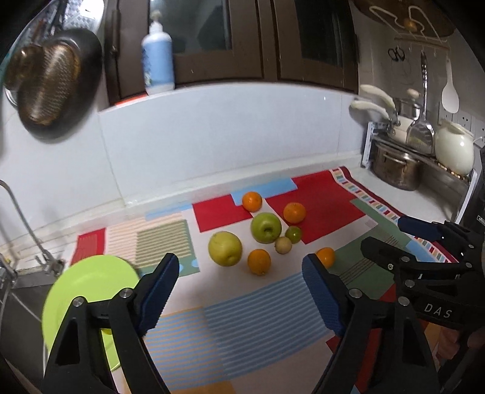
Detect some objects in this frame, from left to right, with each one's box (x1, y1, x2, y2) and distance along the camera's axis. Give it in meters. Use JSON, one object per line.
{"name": "green apple", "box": [208, 231, 242, 266], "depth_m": 0.246}
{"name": "orange fruit", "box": [242, 192, 262, 212], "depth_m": 0.357}
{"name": "orange fruit", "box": [247, 249, 271, 275], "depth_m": 0.239}
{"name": "green apple", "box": [250, 212, 282, 244], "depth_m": 0.279}
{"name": "small beige fruit", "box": [275, 237, 292, 254], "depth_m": 0.268}
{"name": "orange fruit", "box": [283, 202, 306, 224], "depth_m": 0.322}
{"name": "green lime", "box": [285, 226, 302, 244], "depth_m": 0.284}
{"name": "orange fruit", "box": [316, 247, 335, 269], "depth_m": 0.234}

